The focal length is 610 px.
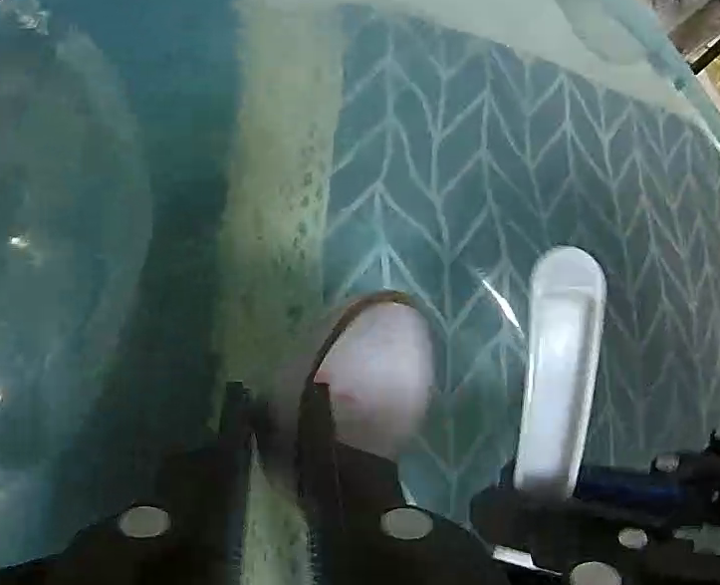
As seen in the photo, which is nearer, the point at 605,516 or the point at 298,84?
the point at 605,516

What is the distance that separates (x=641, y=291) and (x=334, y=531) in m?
0.264

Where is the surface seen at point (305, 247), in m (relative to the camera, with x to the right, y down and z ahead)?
(-0.020, -0.017, 0.225)

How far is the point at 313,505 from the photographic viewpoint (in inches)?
3.61

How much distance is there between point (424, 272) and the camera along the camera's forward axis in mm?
247

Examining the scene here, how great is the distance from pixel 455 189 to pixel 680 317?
0.155 metres

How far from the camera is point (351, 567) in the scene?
0.258 ft

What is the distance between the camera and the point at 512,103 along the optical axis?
29.3cm

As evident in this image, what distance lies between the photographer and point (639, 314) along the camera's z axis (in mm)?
293

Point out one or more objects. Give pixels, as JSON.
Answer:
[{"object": "flowered spoon", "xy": [375, 370]}, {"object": "blue glass bowl", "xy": [104, 210]}]

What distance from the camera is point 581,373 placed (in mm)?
148

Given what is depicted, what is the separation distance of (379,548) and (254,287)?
0.469 ft

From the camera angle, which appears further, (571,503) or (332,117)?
(332,117)

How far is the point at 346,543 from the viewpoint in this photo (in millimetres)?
81

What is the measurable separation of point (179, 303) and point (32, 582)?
13.2cm

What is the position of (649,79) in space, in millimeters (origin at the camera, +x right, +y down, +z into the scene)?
(99, -68, 180)

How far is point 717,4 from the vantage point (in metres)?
0.300

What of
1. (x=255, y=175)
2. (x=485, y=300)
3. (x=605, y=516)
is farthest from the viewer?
(x=485, y=300)
